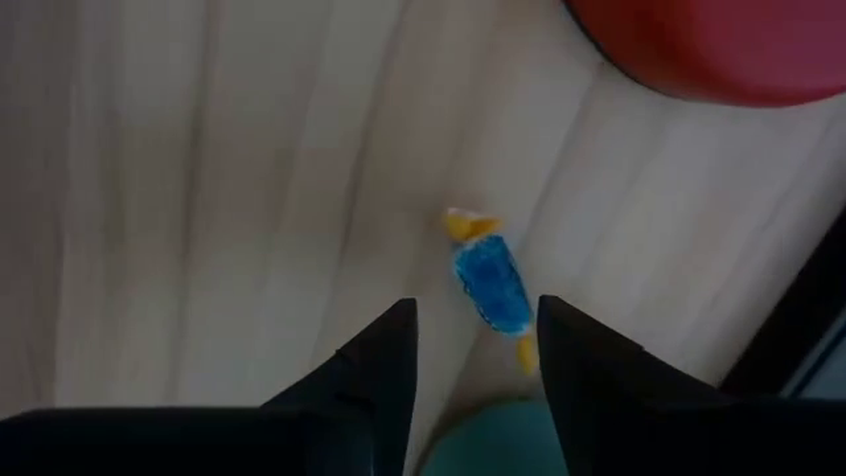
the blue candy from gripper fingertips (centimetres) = 1.8
